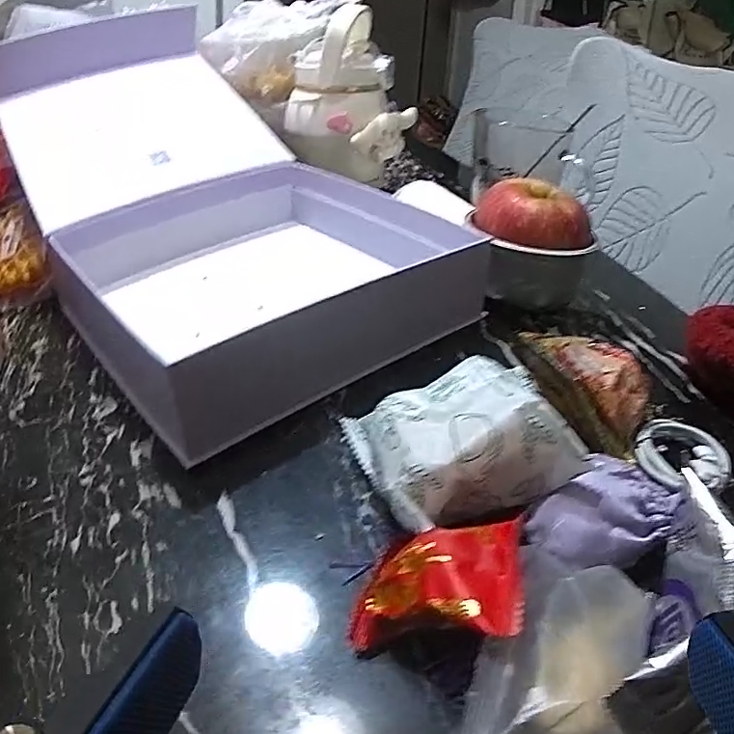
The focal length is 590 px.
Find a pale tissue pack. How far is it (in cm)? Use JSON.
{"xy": [469, 451], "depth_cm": 21.8}
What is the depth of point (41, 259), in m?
0.356
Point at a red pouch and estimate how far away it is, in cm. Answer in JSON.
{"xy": [441, 587], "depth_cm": 18.6}
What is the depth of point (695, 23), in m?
1.853
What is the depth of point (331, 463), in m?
0.279
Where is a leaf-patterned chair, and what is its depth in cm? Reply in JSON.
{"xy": [712, 193], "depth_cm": 51.6}
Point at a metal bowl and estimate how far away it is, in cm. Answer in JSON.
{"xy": [537, 278], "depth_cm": 37.1}
